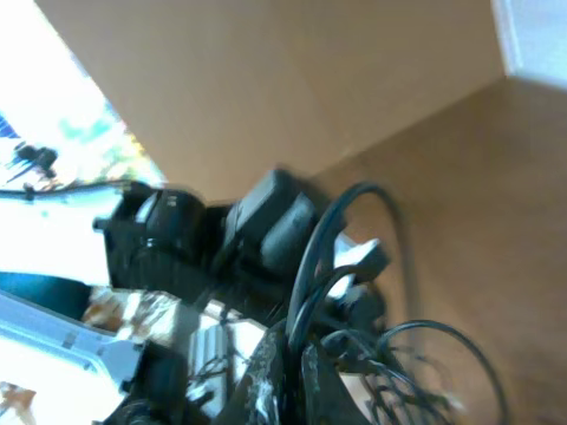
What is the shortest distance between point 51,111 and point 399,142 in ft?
7.359

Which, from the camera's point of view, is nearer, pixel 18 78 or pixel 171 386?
pixel 171 386

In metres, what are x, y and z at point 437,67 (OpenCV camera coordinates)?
(0.348, -0.325, 0.844)

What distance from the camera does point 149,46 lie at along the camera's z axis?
75.2cm

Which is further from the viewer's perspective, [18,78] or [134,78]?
[18,78]

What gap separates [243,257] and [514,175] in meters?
0.523

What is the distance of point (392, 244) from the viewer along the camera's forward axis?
608mm

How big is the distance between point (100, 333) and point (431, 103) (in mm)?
814

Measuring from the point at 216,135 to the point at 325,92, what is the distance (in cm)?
25.5

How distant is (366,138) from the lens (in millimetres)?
895

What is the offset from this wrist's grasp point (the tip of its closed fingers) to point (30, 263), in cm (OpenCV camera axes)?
(-18.0, 0.1, 17.7)

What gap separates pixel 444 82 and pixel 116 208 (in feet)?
2.675

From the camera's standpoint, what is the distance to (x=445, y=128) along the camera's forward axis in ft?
2.670

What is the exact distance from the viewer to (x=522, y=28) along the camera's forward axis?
758 millimetres

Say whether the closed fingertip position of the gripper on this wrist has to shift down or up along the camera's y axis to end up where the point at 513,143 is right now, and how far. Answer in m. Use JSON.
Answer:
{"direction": "up", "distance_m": 0.158}

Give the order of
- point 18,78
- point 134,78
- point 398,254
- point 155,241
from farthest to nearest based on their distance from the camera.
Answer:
point 18,78
point 134,78
point 398,254
point 155,241

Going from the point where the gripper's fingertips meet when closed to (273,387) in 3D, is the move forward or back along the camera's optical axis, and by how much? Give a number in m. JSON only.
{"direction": "back", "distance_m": 0.029}

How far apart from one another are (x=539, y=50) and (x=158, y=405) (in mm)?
895

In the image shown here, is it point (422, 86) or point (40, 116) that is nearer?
point (422, 86)

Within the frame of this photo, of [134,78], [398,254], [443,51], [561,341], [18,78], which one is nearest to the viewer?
[561,341]

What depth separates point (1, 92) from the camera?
7.693 ft

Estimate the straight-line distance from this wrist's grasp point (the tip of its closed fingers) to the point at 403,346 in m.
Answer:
0.413

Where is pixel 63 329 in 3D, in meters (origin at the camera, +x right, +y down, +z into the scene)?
(-0.203, 0.108, 0.359)

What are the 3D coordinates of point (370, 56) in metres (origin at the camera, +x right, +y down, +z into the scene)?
(0.188, -0.337, 0.815)

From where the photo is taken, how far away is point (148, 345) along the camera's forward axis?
404mm

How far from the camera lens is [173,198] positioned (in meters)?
0.297

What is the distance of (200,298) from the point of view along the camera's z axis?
0.917 feet
